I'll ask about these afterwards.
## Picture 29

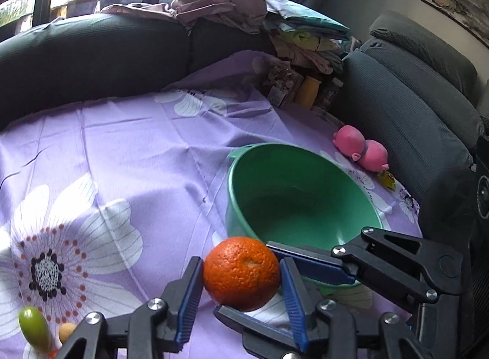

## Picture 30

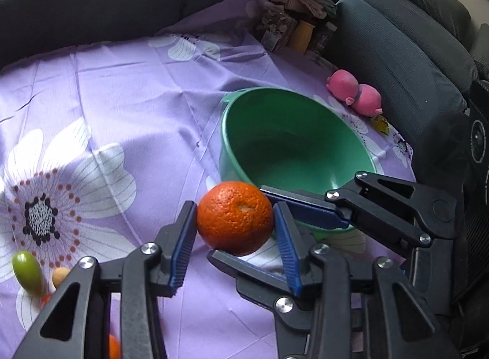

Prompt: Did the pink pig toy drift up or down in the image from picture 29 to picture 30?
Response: up

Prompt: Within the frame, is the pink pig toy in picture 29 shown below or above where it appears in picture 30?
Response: below

